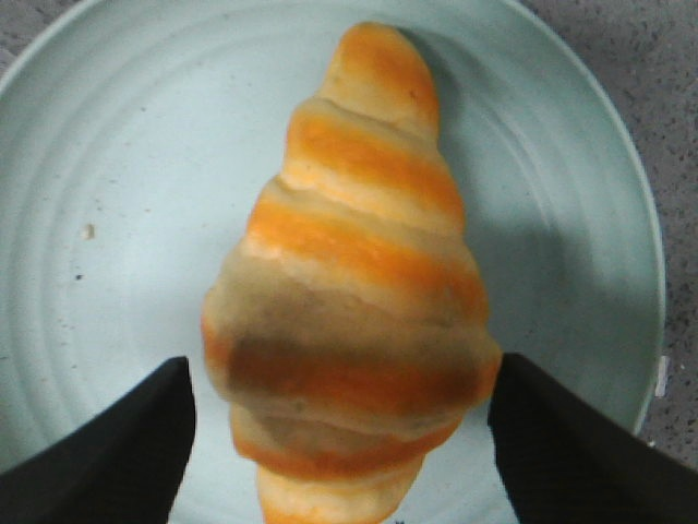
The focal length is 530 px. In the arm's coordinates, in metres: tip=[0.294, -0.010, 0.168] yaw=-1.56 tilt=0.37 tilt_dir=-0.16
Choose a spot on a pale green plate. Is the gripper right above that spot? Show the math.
Pale green plate: at (146, 108)
Going straight down, the gripper lands at: (356, 395)
Error right in the picture: about -0.055 m
Error up in the picture: about 0.076 m
Picture right, in the arm's axes = (cos(yaw), sin(yaw)) = (cos(-1.56), sin(-1.56)) = (0.011, -1.000)
Picture up, in the arm's axes = (-sin(yaw), cos(yaw)) = (1.000, 0.011)
Move = error right * picture right + error up * picture up = -0.055 * (0.011, -1.000) + 0.076 * (1.000, 0.011) = (0.075, 0.056) m
New position = tip + move = (0.294, -0.010) + (0.075, 0.056) = (0.369, 0.046) m
Length of the move = sqrt(0.075^2 + 0.056^2) = 0.094 m
Lined up (within 0.02 m)? 0.094 >= 0.02, so no
